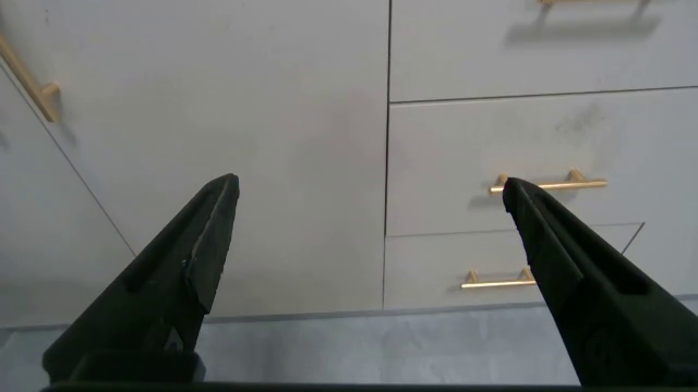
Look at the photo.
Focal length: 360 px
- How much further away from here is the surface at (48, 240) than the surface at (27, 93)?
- 0.207 metres
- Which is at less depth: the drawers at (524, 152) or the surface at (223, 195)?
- The surface at (223, 195)
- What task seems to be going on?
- Possibly approaching a cabinet to open it.
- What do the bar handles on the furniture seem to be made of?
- They seem to be made of gold or brass-coloured metal.
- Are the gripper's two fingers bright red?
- No, they are black.
